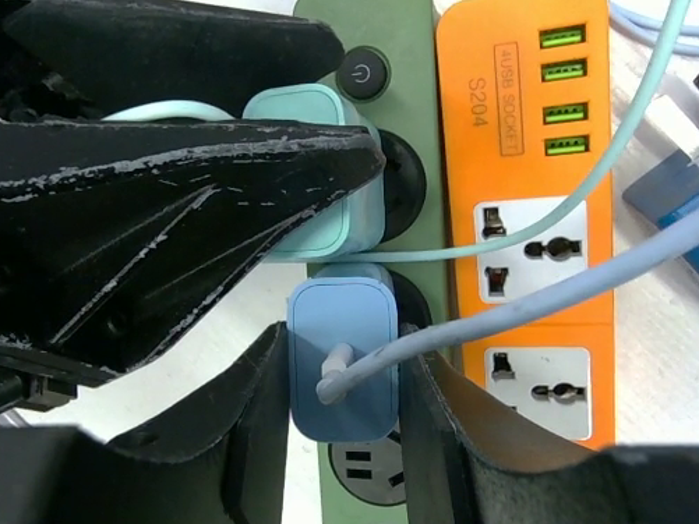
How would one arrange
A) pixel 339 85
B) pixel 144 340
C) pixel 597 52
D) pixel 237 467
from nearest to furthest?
pixel 237 467 → pixel 144 340 → pixel 597 52 → pixel 339 85

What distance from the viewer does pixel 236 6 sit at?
0.704 feet

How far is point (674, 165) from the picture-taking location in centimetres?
17.0

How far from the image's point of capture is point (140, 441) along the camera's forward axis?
72 mm

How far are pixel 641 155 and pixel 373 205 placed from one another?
0.104 m

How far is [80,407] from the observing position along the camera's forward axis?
0.294 metres

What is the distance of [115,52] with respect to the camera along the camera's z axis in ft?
0.392

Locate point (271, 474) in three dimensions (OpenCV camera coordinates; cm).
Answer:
(-1.4, 4.0, 10.1)

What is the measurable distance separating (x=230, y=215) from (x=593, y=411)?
0.138 meters

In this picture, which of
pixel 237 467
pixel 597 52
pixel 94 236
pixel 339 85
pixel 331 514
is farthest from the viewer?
pixel 331 514

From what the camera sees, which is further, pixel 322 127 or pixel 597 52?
pixel 597 52

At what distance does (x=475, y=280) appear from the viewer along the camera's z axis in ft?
0.595

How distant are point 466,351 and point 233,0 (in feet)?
0.525

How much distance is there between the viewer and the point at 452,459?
6.3 centimetres

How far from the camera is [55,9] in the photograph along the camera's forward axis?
109mm

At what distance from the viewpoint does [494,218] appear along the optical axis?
176 millimetres

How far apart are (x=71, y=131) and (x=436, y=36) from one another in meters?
0.115

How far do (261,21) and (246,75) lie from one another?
0.046 feet

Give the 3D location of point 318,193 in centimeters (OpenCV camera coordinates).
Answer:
(-0.6, -1.4, 11.6)

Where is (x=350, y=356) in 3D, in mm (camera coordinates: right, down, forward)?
(0, 23, 131)

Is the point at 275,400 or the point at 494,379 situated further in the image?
the point at 494,379

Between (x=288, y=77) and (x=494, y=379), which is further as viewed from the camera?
(x=494, y=379)
